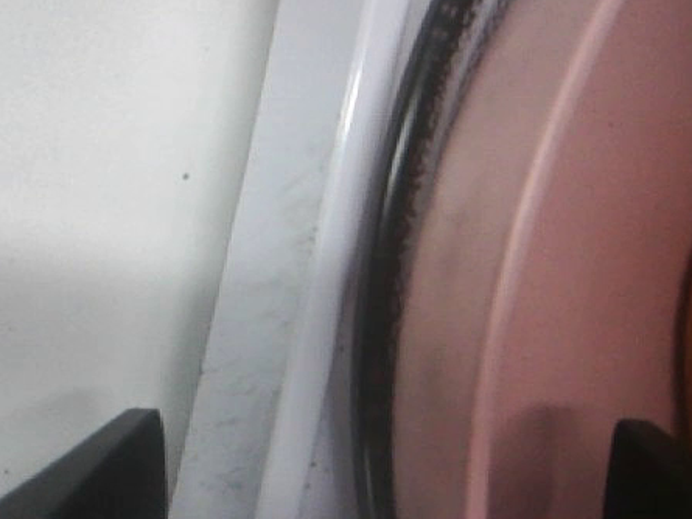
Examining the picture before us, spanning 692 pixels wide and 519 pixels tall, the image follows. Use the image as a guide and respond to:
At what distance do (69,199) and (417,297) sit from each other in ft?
0.25

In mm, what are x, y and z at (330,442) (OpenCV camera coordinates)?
(-3, 30, 128)

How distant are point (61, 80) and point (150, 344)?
53mm

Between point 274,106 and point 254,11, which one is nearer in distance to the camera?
point 274,106

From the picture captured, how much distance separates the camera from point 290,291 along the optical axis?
124mm

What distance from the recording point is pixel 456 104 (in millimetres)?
114

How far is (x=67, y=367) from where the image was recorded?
152mm

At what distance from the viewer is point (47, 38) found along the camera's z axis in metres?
0.14

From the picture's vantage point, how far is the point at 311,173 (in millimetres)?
124

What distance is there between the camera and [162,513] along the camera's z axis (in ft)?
0.41

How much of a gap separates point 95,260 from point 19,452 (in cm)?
3.8

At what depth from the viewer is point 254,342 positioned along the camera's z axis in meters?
0.13

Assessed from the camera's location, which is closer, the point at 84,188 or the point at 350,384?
the point at 350,384

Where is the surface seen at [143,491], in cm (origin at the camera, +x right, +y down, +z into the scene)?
(-2.8, 3.3, 11.2)

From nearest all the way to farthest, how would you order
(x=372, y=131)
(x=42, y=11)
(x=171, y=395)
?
(x=372, y=131), (x=42, y=11), (x=171, y=395)

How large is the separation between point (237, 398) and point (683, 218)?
9.6 cm

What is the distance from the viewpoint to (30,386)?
0.15m

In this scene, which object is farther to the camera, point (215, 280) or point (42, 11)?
point (215, 280)

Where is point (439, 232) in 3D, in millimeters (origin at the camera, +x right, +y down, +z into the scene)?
(12, -4, 103)

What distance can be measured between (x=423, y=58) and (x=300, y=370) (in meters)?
0.05

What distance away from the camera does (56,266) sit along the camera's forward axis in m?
0.15

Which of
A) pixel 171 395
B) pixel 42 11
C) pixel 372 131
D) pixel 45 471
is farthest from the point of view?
pixel 171 395
